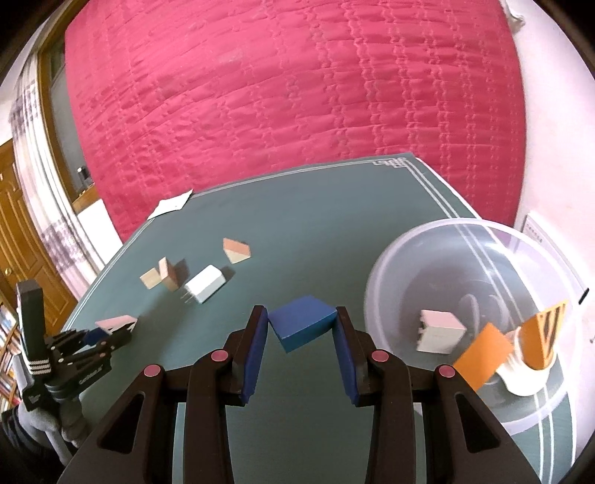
Q1. Swinging the camera left or right: which one points it more away from the red quilted cover at (186,95)?
A1. Right

Q2. Tracing a straight line with your finger from the orange block at (476,362) toward the blue block at (306,318), do you move left or right?
A2. Left

Q3. If each half of the frame held a separate inventory, which half's inventory, left or right, would contain the red quilted cover at (186,95)?
A3. Left

Q4. After img = np.fliplr(img), which side of the white block at (209,279) is the orange block at (476,362) on, left or right?
A4. Left

Q5. Would the white block at (209,279) have to move rightward in the image to sit directly above or below the blue block at (306,318)?
A5. Yes

